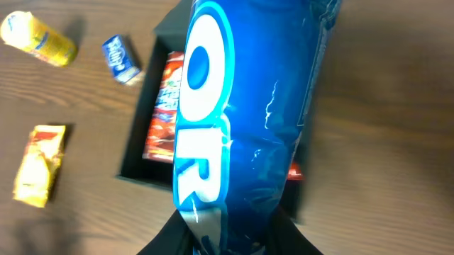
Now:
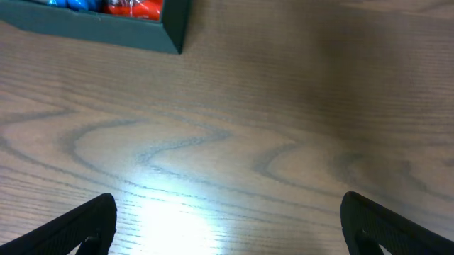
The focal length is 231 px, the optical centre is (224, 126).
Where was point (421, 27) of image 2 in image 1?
out of view
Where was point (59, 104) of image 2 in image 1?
out of view
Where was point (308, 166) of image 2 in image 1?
out of view
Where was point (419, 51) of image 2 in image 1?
out of view
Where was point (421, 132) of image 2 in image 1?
out of view
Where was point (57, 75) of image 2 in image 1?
hidden
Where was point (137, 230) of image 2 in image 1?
out of view
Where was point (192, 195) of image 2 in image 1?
out of view
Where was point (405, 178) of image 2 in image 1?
out of view
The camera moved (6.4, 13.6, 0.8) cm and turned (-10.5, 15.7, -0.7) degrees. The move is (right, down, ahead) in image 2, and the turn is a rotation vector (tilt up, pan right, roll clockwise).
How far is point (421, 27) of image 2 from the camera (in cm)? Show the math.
In image 1: out of view, so can't triangulate
Depth by eye ~ 27.9 cm
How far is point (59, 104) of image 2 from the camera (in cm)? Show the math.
In image 1: out of view, so can't triangulate
Depth by eye ~ 28.0 cm
